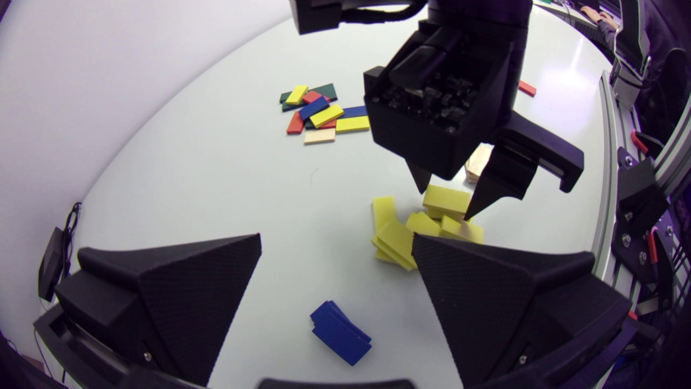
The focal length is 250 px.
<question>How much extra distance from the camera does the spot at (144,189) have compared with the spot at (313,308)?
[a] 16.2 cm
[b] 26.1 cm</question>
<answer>[a] 16.2 cm</answer>
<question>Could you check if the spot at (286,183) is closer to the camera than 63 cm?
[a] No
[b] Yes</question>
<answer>[b] Yes</answer>
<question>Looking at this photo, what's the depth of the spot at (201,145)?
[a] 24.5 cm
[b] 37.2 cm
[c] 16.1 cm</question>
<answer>[b] 37.2 cm</answer>
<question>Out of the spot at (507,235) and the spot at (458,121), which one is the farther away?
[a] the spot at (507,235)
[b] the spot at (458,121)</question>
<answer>[a] the spot at (507,235)</answer>
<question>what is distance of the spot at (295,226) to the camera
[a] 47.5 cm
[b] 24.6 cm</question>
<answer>[b] 24.6 cm</answer>
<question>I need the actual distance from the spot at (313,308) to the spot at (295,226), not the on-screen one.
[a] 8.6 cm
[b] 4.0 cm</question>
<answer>[a] 8.6 cm</answer>
